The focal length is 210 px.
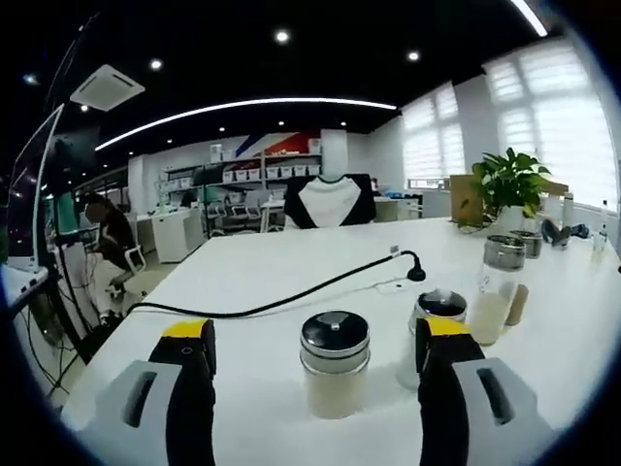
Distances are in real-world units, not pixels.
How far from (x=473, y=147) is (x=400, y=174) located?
202.7cm

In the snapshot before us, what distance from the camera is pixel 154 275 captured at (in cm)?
211.3

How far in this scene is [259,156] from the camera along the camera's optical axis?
4.527 metres

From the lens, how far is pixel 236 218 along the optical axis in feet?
13.729

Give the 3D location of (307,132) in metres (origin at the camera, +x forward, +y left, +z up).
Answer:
(4.720, 0.251, 2.474)

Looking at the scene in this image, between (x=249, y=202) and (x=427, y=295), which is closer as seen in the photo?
(x=427, y=295)

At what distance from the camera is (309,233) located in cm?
82.6

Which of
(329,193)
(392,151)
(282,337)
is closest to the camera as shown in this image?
(282,337)

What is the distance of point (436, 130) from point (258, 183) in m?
3.964

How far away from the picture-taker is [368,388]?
0.142 metres

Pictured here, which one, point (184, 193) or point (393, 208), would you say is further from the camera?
point (184, 193)

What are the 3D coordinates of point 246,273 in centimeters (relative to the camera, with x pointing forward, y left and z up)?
(42.8, 15.5, -9.4)

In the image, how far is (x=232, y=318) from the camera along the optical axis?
0.259 meters

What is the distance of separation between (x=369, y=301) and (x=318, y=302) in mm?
79

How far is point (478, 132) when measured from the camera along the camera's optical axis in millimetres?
1825

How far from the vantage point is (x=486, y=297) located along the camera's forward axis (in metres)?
0.151

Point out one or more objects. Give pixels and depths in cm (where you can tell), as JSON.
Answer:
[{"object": "desk", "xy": [179, 237], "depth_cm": 258.2}, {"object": "short seasoning bottle", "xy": [335, 368], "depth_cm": 9.9}, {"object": "white table", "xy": [291, 282], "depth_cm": 38.3}, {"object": "potted plant", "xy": [509, 180]}]

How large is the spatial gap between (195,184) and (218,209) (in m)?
1.139
